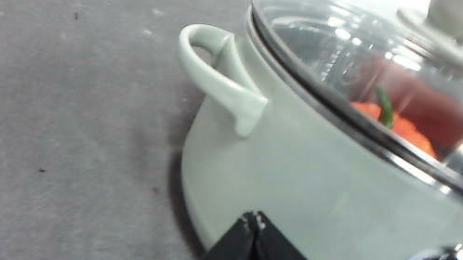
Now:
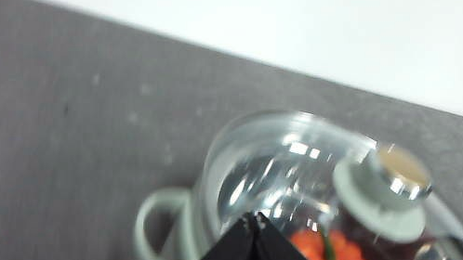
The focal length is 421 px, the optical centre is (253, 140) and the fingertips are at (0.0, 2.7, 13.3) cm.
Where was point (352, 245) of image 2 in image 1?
[406, 120]
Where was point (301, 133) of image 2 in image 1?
[343, 16]
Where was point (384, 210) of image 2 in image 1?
[460, 43]
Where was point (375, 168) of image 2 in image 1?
out of view
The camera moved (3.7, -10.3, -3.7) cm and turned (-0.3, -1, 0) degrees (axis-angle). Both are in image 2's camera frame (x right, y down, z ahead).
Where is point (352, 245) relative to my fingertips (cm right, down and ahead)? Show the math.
Match in image 1: (406, 120)
Lens distortion: small
With the camera's turn undone = (406, 120) rotated by (0.3, 1, 0) degrees = (414, 118)
Disparity in y = 118 − 245 = -127 px
Pixels from centre = 118 − 140 = -22 px
Depth = (focal length × move down − pixels from centre × move ahead) ÷ disparity = (421 × (-10.3) − (-22) × (-3.7)) ÷ (-127) = (-4336.3 − 81.4) ÷ (-127) = -4417.7 ÷ (-127) = 34.8 cm
Right of the camera = (x − centre x) × depth ÷ focal length = (352 − 253) × 34.8 ÷ 421 = 8.2 cm
Down from the camera = (y − centre y) × depth ÷ focal length = (245 − 140) × 34.8 ÷ 421 = 8.7 cm
Offset = (right, down, depth) − fingertips = (8.2, 8.7, 34.8) − (0.0, 2.7, 13.3) = (8.2, 6.0, 21.5) cm
Would the fingertips close on that exact spot? no
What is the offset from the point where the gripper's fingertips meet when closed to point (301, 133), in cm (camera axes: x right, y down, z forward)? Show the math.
Match in image 1: (343, 16)
Lens distortion: small
With the camera's turn undone = (343, 16) rotated by (0.3, 1, 0) degrees = (351, 13)
Disparity in y = 13 − 133 = -120 px
Pixels from centre = 13 − 140 = -127 px
Depth = (focal length × move down − pixels from centre × move ahead) ÷ disparity = (421 × (-10.3) − (-127) × (-3.7)) ÷ (-120) = (-4336.3 − 469.9) ÷ (-120) = -4806.2 ÷ (-120) = 40.1 cm
Right of the camera = (x − centre x) × depth ÷ focal length = (301 − 253) × 40.1 ÷ 421 = 4.6 cm
Down from the camera = (y − centre y) × depth ÷ focal length = (133 − 140) × 40.1 ÷ 421 = -0.7 cm
Offset = (right, down, depth) − fingertips = (4.6, -0.7, 40.1) − (0.0, 2.7, 13.3) = (4.6, -3.4, 26.8) cm
Would the fingertips close on that exact spot? no
